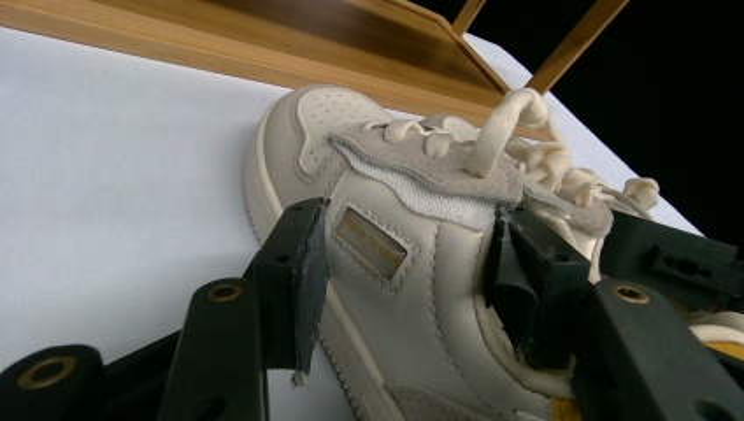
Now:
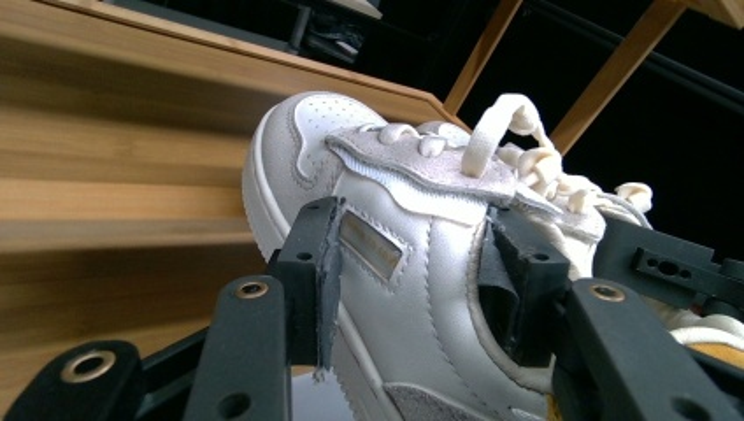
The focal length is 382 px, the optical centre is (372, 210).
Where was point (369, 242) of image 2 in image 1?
moved
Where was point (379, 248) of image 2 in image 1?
moved
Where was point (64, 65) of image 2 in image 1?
out of view
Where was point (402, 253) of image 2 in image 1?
moved
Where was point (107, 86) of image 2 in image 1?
out of view
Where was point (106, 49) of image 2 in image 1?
out of view
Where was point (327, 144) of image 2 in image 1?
moved
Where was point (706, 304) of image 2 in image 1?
moved
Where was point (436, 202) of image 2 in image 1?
moved
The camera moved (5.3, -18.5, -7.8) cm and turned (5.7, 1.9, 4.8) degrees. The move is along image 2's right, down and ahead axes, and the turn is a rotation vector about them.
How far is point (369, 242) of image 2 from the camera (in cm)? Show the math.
In image 1: it moved, so can't triangulate
Depth ~ 9.6 cm
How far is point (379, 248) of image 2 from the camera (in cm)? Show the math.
In image 1: it moved, so can't triangulate
Depth ~ 9.4 cm
